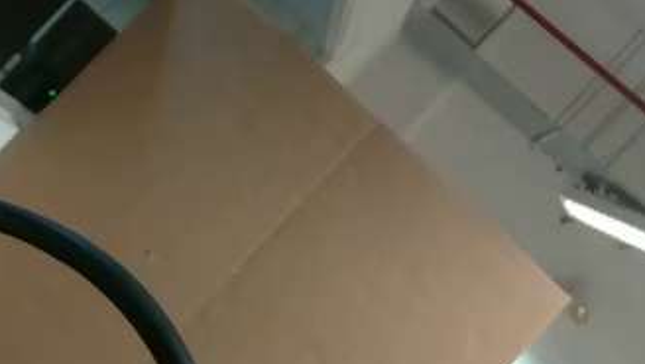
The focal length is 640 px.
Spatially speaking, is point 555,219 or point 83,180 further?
point 555,219

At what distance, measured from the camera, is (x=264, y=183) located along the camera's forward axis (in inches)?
40.14

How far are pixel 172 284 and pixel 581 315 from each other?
10.243 ft

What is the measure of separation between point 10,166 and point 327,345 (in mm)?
591

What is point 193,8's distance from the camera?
1.03 metres

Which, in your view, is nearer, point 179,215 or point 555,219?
point 179,215

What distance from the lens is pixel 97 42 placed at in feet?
3.44

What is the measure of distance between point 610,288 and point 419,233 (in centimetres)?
298.1

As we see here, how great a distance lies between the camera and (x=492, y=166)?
367.3cm

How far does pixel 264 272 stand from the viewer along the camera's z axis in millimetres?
1006

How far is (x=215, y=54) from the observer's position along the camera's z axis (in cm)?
102.7

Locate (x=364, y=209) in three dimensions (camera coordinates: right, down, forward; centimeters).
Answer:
(6.2, 4.5, 103.2)

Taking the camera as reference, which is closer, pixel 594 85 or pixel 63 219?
pixel 63 219

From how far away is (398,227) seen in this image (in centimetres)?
103.5

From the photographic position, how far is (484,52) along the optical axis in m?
3.45

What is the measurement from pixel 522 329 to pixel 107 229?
67.4cm

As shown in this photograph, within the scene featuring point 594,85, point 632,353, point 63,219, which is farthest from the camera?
point 632,353

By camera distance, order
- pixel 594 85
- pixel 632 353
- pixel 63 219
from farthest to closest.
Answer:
pixel 632 353
pixel 594 85
pixel 63 219

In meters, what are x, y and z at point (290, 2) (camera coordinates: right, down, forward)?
(-0.122, -0.617, 2.270)

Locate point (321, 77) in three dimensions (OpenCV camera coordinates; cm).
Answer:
(-0.6, -16.4, 104.4)

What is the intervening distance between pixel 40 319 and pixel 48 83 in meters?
0.39

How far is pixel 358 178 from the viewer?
1036mm

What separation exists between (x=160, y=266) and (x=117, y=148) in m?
0.20
